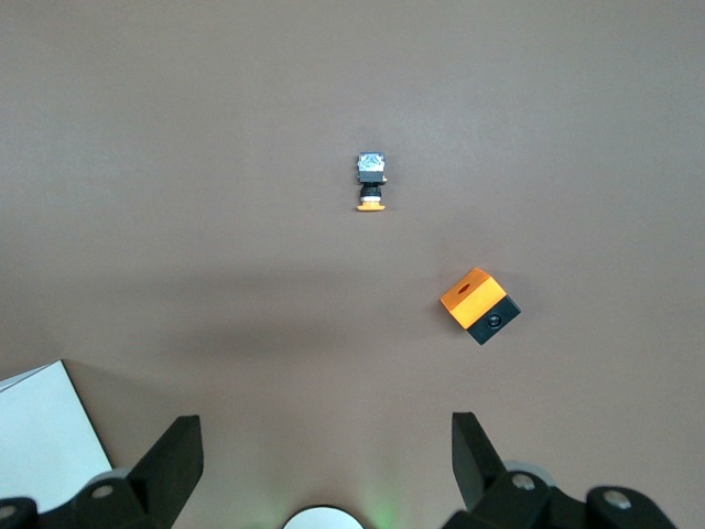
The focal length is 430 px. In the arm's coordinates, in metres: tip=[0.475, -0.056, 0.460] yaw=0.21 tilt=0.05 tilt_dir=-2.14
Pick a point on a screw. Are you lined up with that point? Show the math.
Screw: at (615, 498)
Where the gripper would land: (355, 259)
Error right in the picture ≈ 0.071 m
Error up in the picture ≈ 0.017 m (measured parallel to the ground, though from here the point appears below the landing spot)
Picture right, in the arm's axes = (cos(yaw), sin(yaw)) = (cos(0.21), sin(0.21)) = (0.978, 0.208)
Picture up, in the arm's axes = (-sin(yaw), cos(yaw)) = (-0.208, 0.978)
Move = error right * picture right + error up * picture up = 0.071 * (0.978, 0.208) + 0.017 * (-0.208, 0.978) = (0.066, 0.031) m
Goal = tip + move = (0.475, -0.056) + (0.066, 0.031) = (0.541, -0.025) m
Length of the move = sqrt(0.066^2 + 0.031^2) = 0.073 m
Lined up (within 0.02 m)? 0.073 >= 0.02, so no
